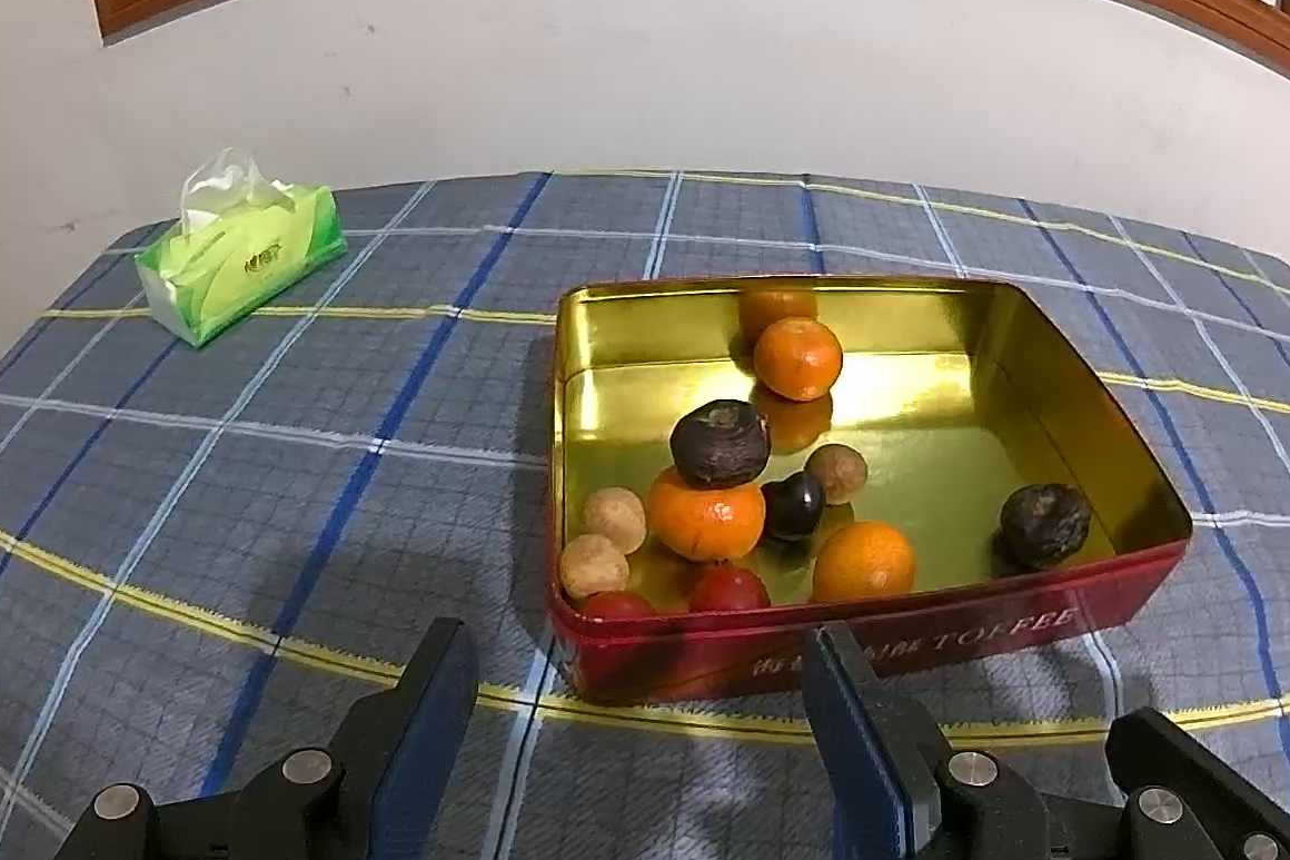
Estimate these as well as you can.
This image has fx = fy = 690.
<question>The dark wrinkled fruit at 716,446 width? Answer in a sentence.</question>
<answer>The span of the dark wrinkled fruit at 716,446 from edge to edge is 3.3 cm.</answer>
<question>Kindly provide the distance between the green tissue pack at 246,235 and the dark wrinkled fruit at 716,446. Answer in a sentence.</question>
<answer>distance from the green tissue pack at 246,235 to the dark wrinkled fruit at 716,446 is roughly 34.7 cm</answer>
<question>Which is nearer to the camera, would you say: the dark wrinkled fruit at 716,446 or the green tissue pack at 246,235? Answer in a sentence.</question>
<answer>From the camera's viewpoint, the closer of the dark wrinkled fruit at 716,446 and the green tissue pack at 246,235 is the dark wrinkled fruit.</answer>
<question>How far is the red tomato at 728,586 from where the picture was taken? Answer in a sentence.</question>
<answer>The picture puts the red tomato at 728,586 at a depth of 21.8 cm.</answer>
